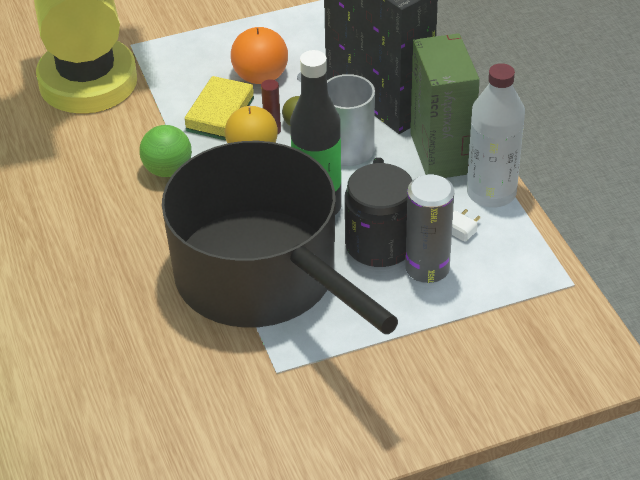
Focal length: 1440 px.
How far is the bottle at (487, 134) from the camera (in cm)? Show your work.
Real span ≈ 6.1 cm
Edge pixels: (470, 133), (521, 137)
Span in the image = √((521 - 470)² + (137 - 133)²) = 51 px
Depth = focal length · real span / span in the image = 1440 · 6.1 / 51 = 172.2 cm
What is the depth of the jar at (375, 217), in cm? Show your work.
Real span ≈ 12.2 cm
Edge pixels: (371, 265), (380, 163)
Span in the image = √((380 - 371)² + (265 - 163)²) = 102 px
Depth = focal length · real span / span in the image = 1440 · 12.2 / 102 = 172.2 cm
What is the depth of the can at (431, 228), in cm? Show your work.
Real span ≈ 5.0 cm
Edge pixels: (407, 228), (451, 229)
Span in the image = √((451 - 407)² + (229 - 228)²) = 44 px
Depth = focal length · real span / span in the image = 1440 · 5.0 / 44 = 163.6 cm
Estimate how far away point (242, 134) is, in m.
1.832
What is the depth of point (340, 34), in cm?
189.9
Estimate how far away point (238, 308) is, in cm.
164.5
